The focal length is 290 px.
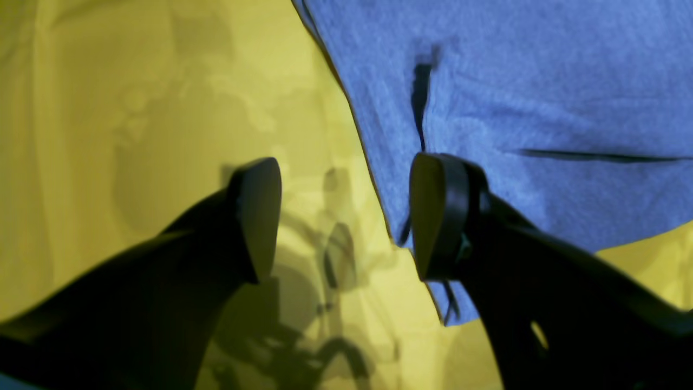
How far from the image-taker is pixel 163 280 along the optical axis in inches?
2.37

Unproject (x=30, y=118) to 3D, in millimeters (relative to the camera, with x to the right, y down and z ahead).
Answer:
(-249, -61, 222)

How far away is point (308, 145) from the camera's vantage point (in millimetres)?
240

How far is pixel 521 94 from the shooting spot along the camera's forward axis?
262mm

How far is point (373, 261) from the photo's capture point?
23.3 cm

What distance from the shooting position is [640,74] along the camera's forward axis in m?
0.277

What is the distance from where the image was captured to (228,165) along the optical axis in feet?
0.778

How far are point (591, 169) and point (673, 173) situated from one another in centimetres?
8.0

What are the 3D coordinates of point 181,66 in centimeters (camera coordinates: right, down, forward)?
(-14.1, -10.8, 24.2)

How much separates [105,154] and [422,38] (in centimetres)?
27.7

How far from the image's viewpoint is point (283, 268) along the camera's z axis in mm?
231

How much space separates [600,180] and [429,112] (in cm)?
16.1

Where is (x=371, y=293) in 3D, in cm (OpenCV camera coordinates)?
(1.5, 7.5, 23.1)

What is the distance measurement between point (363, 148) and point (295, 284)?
120mm

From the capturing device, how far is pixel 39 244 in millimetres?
218

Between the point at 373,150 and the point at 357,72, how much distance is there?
0.063m

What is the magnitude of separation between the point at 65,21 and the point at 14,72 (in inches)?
2.21

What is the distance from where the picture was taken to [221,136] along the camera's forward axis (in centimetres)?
23.9
